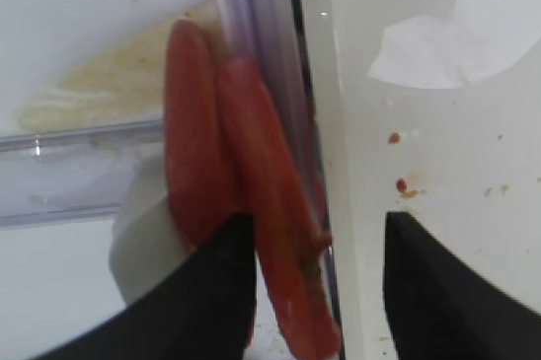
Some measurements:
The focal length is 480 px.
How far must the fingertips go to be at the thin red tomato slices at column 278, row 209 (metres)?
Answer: roughly 0.018 metres
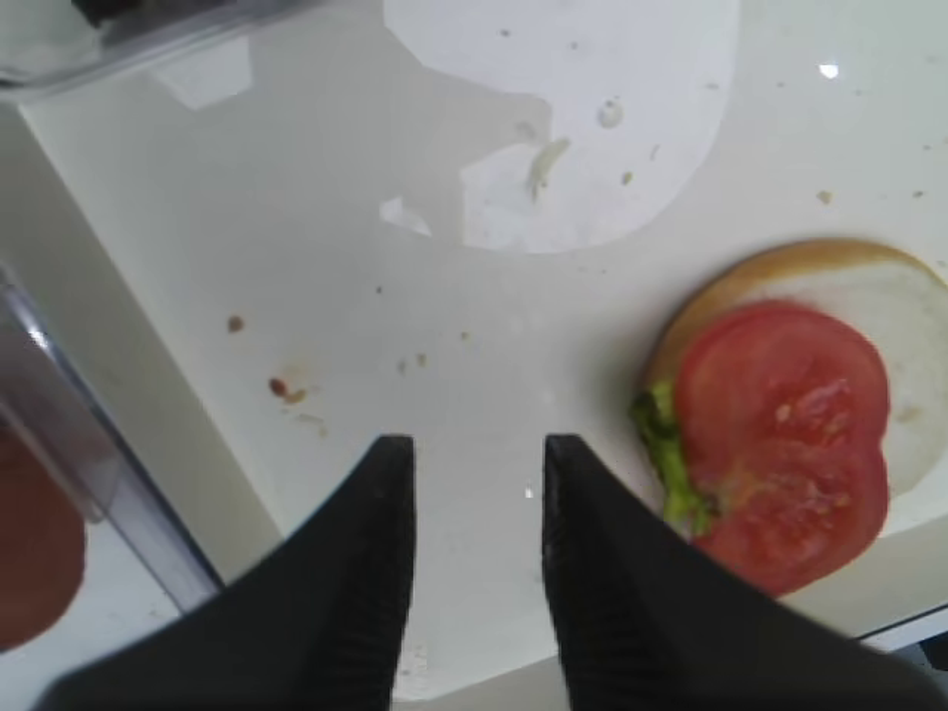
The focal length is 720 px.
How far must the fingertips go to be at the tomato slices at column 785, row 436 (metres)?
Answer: roughly 0.098 metres
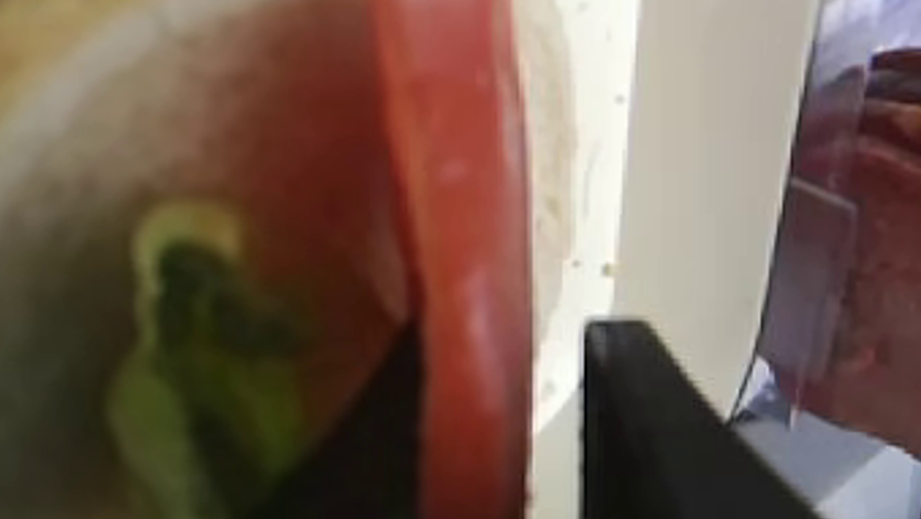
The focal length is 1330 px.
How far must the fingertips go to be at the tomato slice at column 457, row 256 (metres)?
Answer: roughly 0.030 metres
